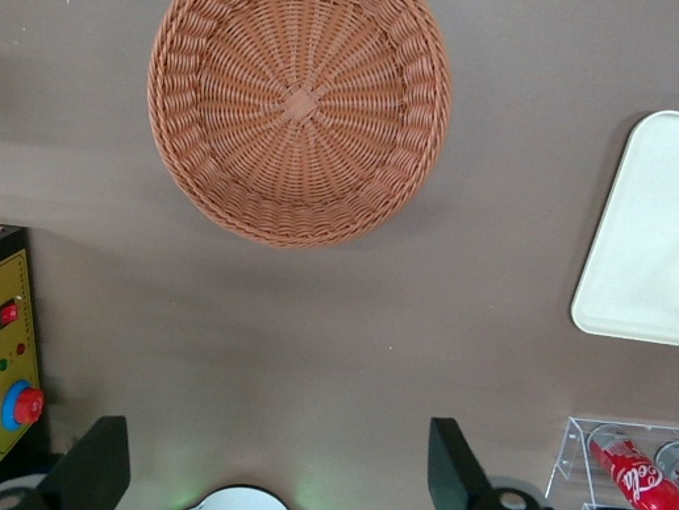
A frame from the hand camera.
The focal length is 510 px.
Prompt: The basket at <298, 88> closer than the spot at pixel <361, 471>? (Y/N)
Response: Y

Prompt: Give me the range from the camera to the tray at <659, 241>.
Response: 60 cm

Prompt: Of the spot at pixel <653, 197> and the spot at pixel <609, 500>, which is a longer way from the camera?
Response: The spot at pixel <609, 500>

Prompt: How much greater is the camera distance to the spot at pixel <538, 418> than to the spot at pixel <405, 7>?
Response: 21 cm

Prompt: Could you estimate how far the spot at pixel <325, 189> is from the camera?
Response: 56 cm

Prompt: Give me the depth of the spot at pixel <473, 71>.
Response: 54 cm

